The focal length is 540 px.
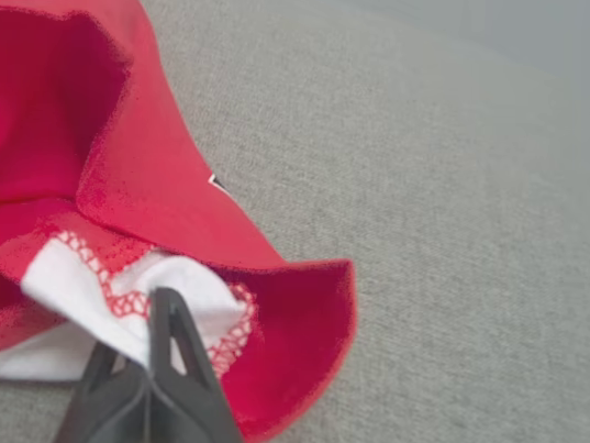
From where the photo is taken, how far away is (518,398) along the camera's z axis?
0.153m

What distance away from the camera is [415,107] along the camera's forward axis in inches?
9.30

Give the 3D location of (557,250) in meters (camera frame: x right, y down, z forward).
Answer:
(0.082, 0.009, 0.203)

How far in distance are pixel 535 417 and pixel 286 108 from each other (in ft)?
0.385

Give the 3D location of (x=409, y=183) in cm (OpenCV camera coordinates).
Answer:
(3.6, -1.3, 19.6)

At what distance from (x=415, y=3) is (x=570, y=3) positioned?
0.127 meters

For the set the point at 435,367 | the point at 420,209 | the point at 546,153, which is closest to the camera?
the point at 435,367

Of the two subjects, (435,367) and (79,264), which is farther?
(435,367)

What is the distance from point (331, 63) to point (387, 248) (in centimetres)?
10.2

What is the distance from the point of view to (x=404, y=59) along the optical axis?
0.880 feet

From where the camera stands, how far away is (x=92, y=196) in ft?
0.328

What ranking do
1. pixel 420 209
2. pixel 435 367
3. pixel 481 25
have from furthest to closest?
pixel 481 25, pixel 420 209, pixel 435 367

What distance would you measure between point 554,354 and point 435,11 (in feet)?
1.524

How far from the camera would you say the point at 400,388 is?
139 millimetres

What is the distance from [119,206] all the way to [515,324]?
0.119 metres

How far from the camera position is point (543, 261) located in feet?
0.641

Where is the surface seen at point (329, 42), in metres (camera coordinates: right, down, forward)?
(0.014, -0.081, 0.255)

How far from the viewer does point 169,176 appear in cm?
11.0

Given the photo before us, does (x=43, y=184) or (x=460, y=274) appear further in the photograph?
(x=460, y=274)

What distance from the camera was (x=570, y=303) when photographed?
0.186 metres

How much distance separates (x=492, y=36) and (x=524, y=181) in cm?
40.1

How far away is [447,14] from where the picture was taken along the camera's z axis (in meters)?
0.566

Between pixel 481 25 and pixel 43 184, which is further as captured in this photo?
pixel 481 25
